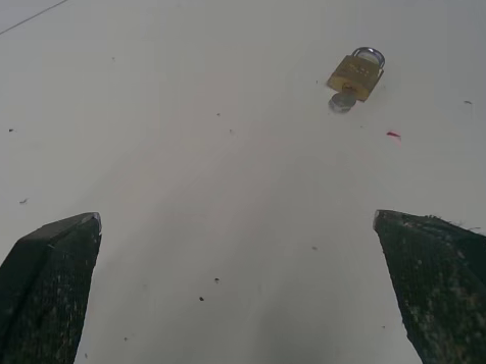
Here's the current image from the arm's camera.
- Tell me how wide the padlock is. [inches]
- 0.9 in.
